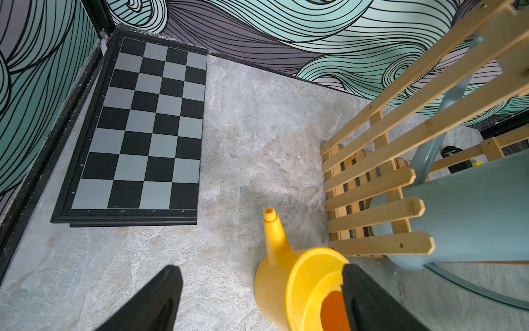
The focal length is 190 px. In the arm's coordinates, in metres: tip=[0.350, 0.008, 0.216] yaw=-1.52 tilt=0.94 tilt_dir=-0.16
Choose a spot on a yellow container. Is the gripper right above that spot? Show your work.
Yellow container: at (298, 277)
Where the gripper would land: (222, 266)
Gap right in the image ≈ 0.072 m
Gap up in the image ≈ -0.010 m
Image right, in the arm's axes = (cos(yaw), sin(yaw)) = (cos(-1.52), sin(-1.52)) = (0.051, -0.999)
Image up, in the arm's axes = (-sin(yaw), cos(yaw)) = (0.999, 0.051)
Move = gap right * image right + gap up * image up = 0.072 * (0.051, -0.999) + (-0.010) * (0.999, 0.051) = (-0.006, -0.072) m
Target = tip + move = (0.350, 0.008) + (-0.006, -0.072) = (0.344, -0.064) m
Length of the move = sqrt((-0.006)^2 + (-0.072)^2) = 0.072 m
Lined up (within 0.02 m)? 0.072 >= 0.02, so no
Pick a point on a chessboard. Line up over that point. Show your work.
Chessboard: at (131, 183)
Where the gripper would land: (222, 266)
Gap right in the image ≈ -0.133 m
Gap up in the image ≈ 0.096 m
Image right, in the arm's axes = (cos(yaw), sin(yaw)) = (cos(-1.52), sin(-1.52)) = (0.051, -0.999)
Image up, in the arm's axes = (-sin(yaw), cos(yaw)) = (0.999, 0.051)
Move = gap right * image right + gap up * image up = -0.133 * (0.051, -0.999) + 0.096 * (0.999, 0.051) = (0.089, 0.138) m
Target = tip + move = (0.350, 0.008) + (0.089, 0.138) = (0.439, 0.146) m
Length of the move = sqrt(0.089^2 + 0.138^2) = 0.164 m
Already lined up (within 0.02 m)? 0.164 >= 0.02, so no
